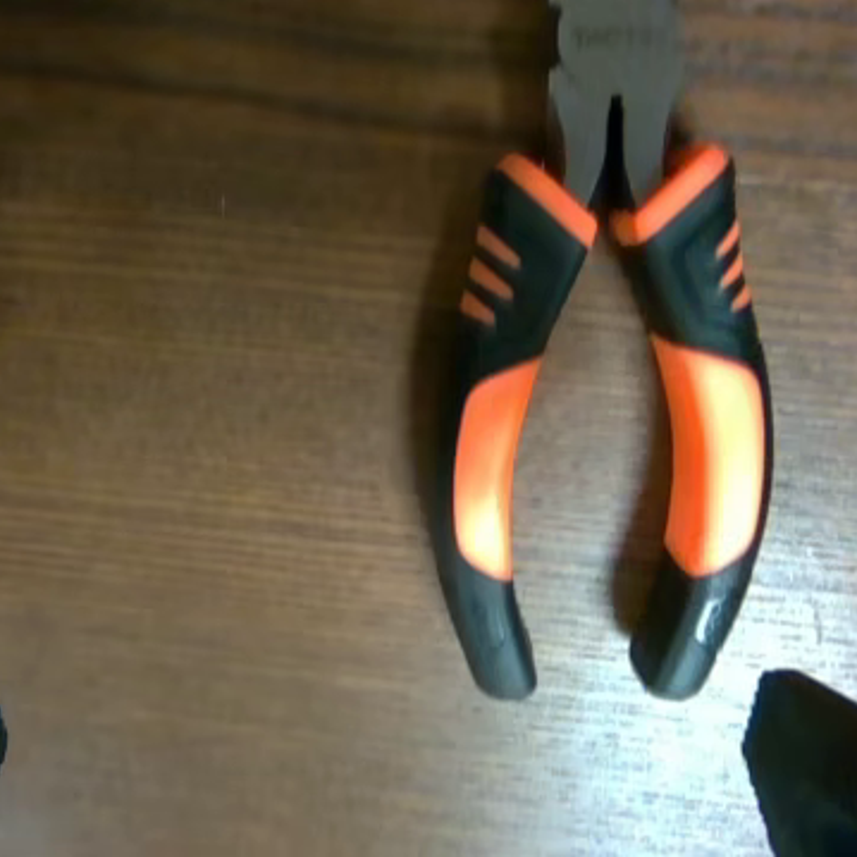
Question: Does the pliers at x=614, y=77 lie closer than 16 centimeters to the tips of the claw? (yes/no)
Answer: Yes.

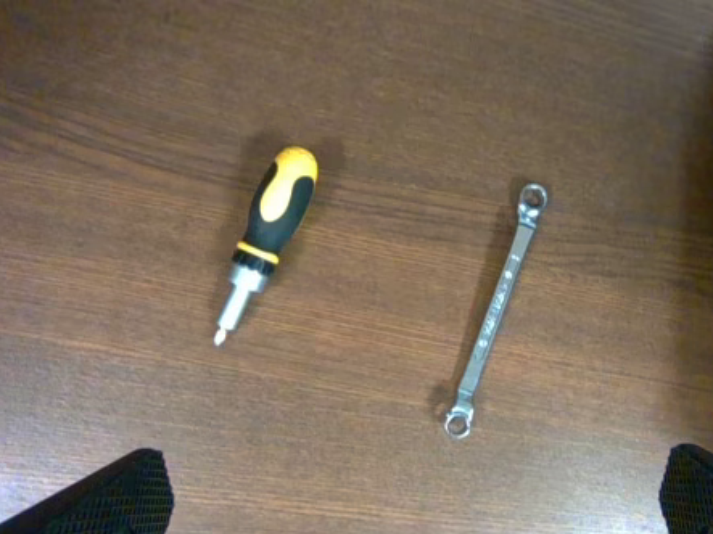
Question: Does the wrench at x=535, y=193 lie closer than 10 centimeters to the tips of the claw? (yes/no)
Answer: No.

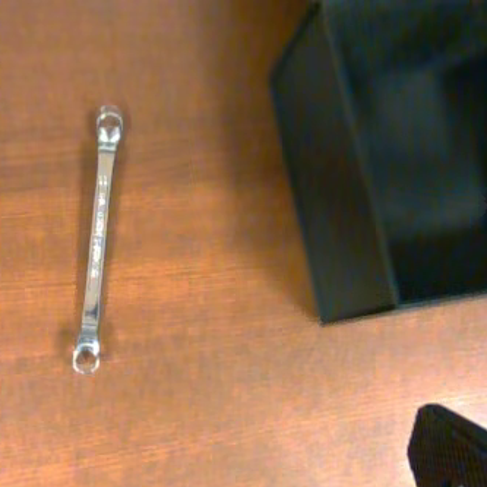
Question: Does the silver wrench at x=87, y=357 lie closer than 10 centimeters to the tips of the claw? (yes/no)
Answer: No.

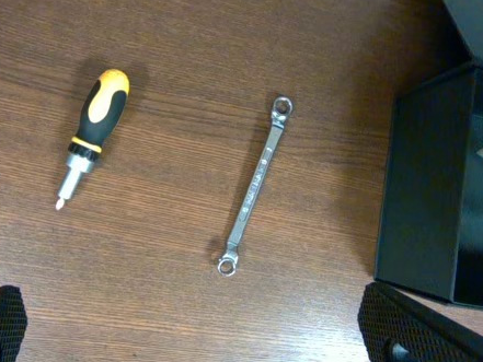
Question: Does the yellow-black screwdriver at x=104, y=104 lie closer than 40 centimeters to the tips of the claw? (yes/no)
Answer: Yes.

